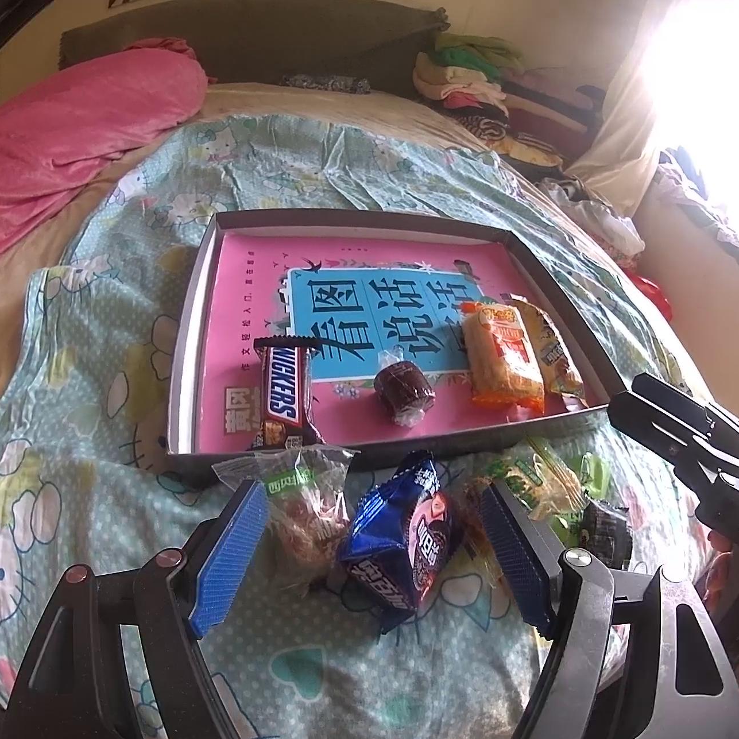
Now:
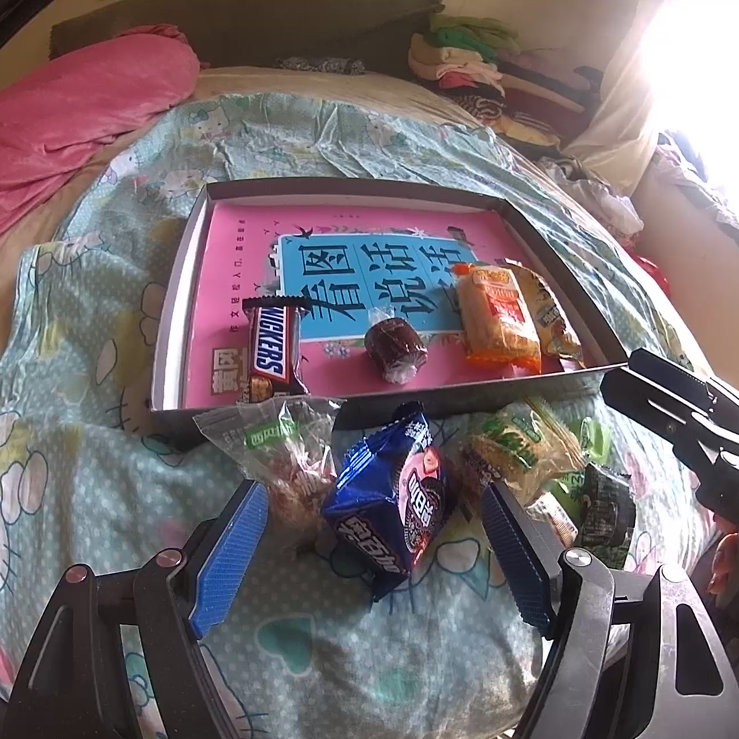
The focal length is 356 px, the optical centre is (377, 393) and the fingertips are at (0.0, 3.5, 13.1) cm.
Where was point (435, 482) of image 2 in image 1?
[442, 524]
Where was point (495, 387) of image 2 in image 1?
[500, 430]
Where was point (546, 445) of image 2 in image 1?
[548, 487]
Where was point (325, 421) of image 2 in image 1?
[339, 470]
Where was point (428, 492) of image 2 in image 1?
[434, 534]
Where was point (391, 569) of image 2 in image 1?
[400, 606]
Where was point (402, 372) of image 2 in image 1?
[411, 416]
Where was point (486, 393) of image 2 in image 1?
[491, 435]
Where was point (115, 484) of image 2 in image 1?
[132, 522]
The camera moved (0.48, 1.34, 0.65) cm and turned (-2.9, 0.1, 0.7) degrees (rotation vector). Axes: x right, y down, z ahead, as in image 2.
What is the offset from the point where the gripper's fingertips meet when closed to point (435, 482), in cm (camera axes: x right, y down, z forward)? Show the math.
In image 1: (442, 524)
Lens distortion: too large to triangulate
Depth by eye ≈ 15.4 cm
Right of the camera ≈ 2.6 cm
Down from the camera ≈ 4.0 cm
Offset = (right, down, depth) - fingertips = (2.6, 4.0, 15.4) - (0.0, 3.5, 13.1) = (2.6, 0.5, 2.3) cm
Between the fingers? no
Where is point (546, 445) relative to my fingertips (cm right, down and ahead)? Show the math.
In image 1: (548, 487)
Lens distortion: too large to triangulate
Depth by eye ≈ 15.3 cm
Right of the camera ≈ 8.0 cm
Down from the camera ≈ 2.5 cm
Offset = (right, down, depth) - fingertips = (8.0, 2.5, 15.3) - (0.0, 3.5, 13.1) = (8.0, -1.0, 2.2) cm
Between the fingers? no
